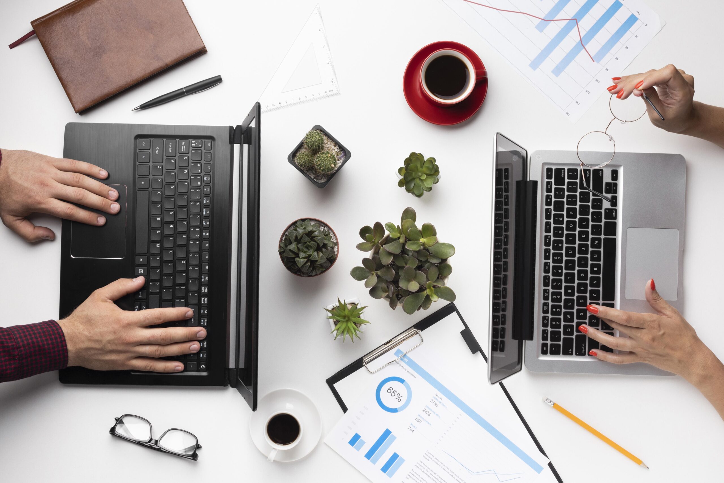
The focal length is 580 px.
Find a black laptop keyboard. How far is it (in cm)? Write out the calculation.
Position in the image: (174, 229)
Edge pixels: (172, 138), (187, 371)
Size in pixels = √((187 − 172)² + (371 − 138)²) = 233 px
Real size ≈ 32.4 cm
Depth = focal length × real size ÷ size in pixels = 580 × 32.4 ÷ 233 = 80.7 cm
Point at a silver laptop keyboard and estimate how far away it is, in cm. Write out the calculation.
Position in the image: (576, 257)
Edge pixels: (569, 354), (585, 169)
Size in pixels = √((585 − 569)² + (354 − 169)²) = 186 px
Real size ≈ 26.8 cm
Depth = focal length × real size ÷ size in pixels = 580 × 26.8 ÷ 186 = 83.6 cm
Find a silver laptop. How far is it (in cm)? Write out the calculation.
Position in the image: (577, 253)
Edge pixels: (492, 383), (633, 153)
Size in pixels = √((633 − 492)² + (383 − 153)²) = 270 px
Real size ≈ 39.0 cm
Depth = focal length × real size ÷ size in pixels = 580 × 39.0 ÷ 270 = 83.8 cm
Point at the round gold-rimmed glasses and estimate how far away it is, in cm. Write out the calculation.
Position in the image: (609, 139)
Edge pixels: (583, 187), (646, 98)
Size in pixels = √((646 − 583)² + (187 − 98)²) = 109 px
Real size ≈ 16.1 cm
Depth = focal length × real size ÷ size in pixels = 580 × 16.1 ÷ 109 = 85.7 cm
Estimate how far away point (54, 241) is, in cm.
83.0
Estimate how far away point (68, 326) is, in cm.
79.3
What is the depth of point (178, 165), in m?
0.80
